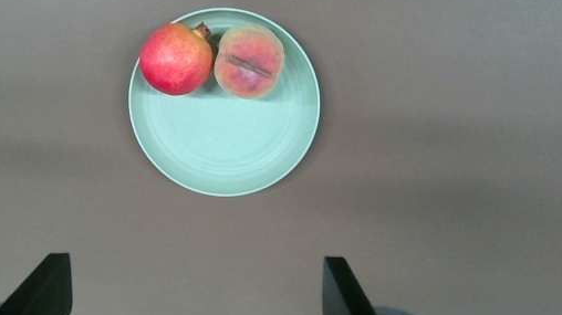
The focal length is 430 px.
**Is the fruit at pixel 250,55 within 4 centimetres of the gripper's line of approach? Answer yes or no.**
no

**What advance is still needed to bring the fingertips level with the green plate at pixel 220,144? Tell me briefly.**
Looks like 36.8 centimetres.

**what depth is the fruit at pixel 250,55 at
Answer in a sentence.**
The camera is 43.6 centimetres from the fruit at pixel 250,55.

